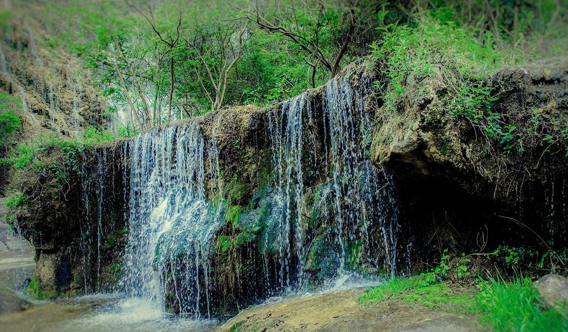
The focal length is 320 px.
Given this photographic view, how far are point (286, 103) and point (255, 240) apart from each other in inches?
112

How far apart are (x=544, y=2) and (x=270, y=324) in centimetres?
543

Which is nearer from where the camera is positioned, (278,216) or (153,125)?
(278,216)

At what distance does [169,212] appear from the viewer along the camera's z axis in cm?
773

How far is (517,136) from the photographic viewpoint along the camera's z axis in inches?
160

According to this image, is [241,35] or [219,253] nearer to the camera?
[219,253]

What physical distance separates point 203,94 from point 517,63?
10.2 metres

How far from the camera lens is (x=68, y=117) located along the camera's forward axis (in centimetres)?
1479

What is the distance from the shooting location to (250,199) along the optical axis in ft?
22.2

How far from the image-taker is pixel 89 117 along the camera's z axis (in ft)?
50.4

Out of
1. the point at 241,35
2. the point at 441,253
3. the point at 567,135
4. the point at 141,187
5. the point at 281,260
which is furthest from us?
the point at 241,35

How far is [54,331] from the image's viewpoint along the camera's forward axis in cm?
488

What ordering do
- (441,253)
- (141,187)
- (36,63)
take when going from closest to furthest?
(441,253) < (141,187) < (36,63)

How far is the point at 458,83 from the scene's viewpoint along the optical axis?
4332 millimetres

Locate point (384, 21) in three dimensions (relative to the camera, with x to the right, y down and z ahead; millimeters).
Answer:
(2272, -3255, 7215)

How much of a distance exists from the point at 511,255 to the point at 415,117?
2.27 m

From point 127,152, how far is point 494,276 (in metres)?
8.61

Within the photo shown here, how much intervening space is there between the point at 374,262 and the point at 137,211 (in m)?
6.40

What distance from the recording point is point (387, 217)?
5.46m

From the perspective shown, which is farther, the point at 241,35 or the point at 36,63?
the point at 36,63

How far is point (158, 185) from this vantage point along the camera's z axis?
826 cm

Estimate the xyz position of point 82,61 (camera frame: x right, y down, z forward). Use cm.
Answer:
(-811, -420, 1286)

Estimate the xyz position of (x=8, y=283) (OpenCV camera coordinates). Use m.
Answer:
(-6.46, 2.74, 7.48)
